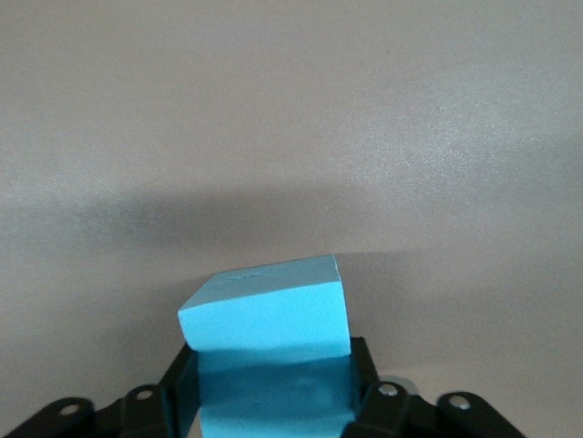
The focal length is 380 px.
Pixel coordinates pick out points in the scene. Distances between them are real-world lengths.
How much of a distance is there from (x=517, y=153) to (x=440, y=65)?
5.7 cm

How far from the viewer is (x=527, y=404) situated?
0.629ft

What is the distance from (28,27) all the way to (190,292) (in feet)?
0.50

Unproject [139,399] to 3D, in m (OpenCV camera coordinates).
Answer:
(-0.044, 0.053, 0.111)

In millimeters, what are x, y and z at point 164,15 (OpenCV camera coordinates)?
(-62, -99, 183)

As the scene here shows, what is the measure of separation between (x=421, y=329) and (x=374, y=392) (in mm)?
89

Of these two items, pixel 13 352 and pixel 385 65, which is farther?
pixel 13 352

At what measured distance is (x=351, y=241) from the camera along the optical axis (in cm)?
18.8

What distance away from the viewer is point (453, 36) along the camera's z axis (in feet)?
0.58

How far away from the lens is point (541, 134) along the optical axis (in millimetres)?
179

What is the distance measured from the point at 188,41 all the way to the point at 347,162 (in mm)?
98

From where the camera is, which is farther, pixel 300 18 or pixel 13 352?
pixel 13 352

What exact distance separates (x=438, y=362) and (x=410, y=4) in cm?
17.8

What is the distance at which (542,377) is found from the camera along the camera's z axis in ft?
0.62

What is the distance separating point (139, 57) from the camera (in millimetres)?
185

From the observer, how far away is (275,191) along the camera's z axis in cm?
18.8

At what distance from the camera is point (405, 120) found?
0.597 feet

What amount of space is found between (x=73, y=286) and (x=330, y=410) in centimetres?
14.4

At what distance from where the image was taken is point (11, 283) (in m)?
0.20

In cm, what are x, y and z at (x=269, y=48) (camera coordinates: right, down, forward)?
(-1.1, -8.3, 18.2)
